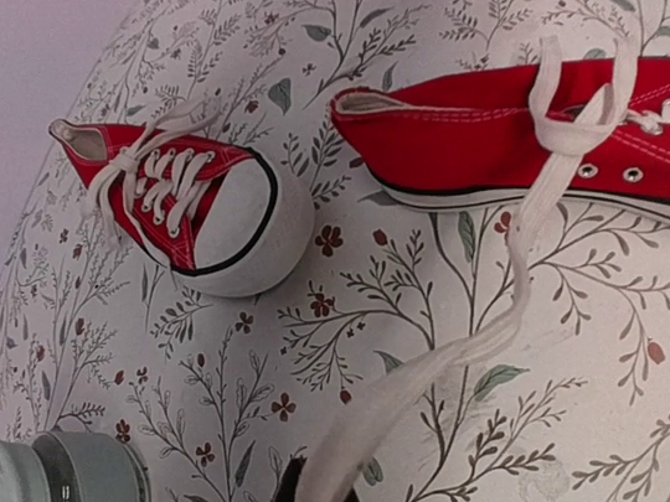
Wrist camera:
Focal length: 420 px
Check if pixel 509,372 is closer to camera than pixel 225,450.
yep
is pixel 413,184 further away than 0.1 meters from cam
yep
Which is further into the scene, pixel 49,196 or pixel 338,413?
pixel 49,196
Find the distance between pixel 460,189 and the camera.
0.185 meters
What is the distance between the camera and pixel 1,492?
0.149 meters
